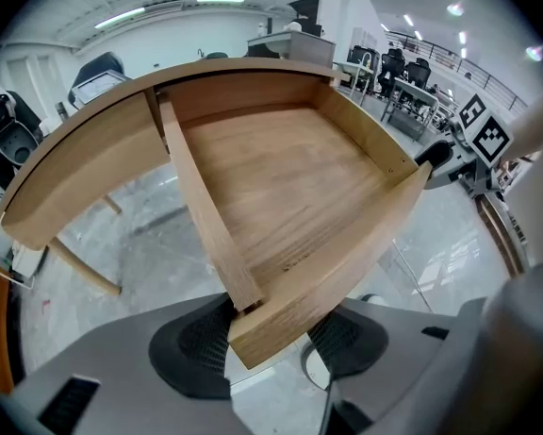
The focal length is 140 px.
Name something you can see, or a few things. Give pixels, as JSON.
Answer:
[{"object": "light wooden coffee table", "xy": [82, 167]}]

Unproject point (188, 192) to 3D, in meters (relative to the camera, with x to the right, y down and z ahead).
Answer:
(-0.065, -0.020, 0.100)

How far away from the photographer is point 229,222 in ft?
0.484

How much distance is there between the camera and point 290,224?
0.161 metres

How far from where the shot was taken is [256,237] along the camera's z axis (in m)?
0.148

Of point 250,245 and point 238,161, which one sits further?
point 238,161

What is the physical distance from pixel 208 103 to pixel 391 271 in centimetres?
73.3

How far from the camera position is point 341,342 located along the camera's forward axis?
0.209ft

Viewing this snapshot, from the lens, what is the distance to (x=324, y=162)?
0.214 metres

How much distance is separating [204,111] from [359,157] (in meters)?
0.294

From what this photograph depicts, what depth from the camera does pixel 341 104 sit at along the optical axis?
241mm

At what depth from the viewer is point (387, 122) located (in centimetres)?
179.4

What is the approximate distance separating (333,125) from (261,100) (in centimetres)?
16.3

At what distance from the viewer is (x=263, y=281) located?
132 mm

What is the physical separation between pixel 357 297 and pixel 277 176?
45.7 centimetres

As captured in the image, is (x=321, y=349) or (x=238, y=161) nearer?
(x=321, y=349)

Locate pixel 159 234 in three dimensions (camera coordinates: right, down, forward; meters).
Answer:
(-0.417, 0.061, 0.446)

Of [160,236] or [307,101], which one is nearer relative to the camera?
[307,101]
